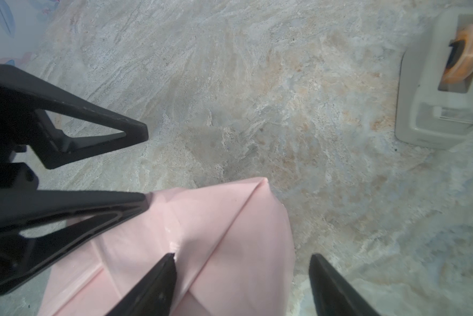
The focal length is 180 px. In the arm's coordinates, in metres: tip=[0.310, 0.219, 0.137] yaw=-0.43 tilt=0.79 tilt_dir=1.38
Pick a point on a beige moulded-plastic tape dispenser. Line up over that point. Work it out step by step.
Beige moulded-plastic tape dispenser: at (452, 64)
Where the gripper would land: (241, 264)
Offset right in the image ~ 0.183 m
Offset up in the image ~ 0.146 m
Image right, in the arm's axes = (cos(yaw), sin(yaw)) = (cos(-0.43), sin(-0.43)) = (0.909, -0.417)
Image up, in the arm's axes = (-sin(yaw), cos(yaw)) = (0.417, 0.909)
Move = offset right * image right + offset up * image up = 0.183 * (0.909, -0.417) + 0.146 * (0.417, 0.909) = (0.227, 0.056) m
Goal = tip + move = (0.310, 0.219) + (0.227, 0.056) = (0.537, 0.275) m
Distance to move = sqrt(0.227**2 + 0.056**2) = 0.234 m
Lined up before the move (within 0.02 m)? 0.234 >= 0.02, so no
